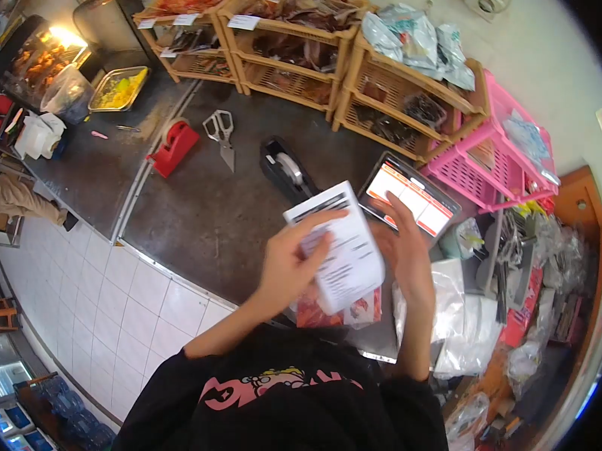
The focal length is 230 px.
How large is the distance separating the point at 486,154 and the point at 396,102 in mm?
278

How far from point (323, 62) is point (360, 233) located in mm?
450

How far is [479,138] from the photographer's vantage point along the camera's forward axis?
14.25 inches

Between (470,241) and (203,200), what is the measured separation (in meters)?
0.736

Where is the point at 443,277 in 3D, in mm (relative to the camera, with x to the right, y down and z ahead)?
(408, 147, 555)

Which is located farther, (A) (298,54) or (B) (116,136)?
(B) (116,136)

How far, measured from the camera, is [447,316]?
1.791 feet

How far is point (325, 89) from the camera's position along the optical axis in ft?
1.860

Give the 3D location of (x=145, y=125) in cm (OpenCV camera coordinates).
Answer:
(-52.7, -34.7, 60.4)

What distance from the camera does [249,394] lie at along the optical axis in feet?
0.644

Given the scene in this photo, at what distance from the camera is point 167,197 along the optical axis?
57.2 centimetres

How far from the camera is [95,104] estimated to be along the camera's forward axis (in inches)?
23.05

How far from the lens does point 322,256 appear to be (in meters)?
0.253

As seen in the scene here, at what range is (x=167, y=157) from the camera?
21.36 inches

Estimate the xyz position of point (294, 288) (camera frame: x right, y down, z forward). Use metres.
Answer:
(-0.006, 0.070, 0.250)

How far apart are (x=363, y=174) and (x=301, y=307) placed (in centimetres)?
44.1

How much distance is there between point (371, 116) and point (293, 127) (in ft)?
0.778

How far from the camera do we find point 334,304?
0.260 meters

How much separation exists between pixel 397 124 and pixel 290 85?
1.133ft
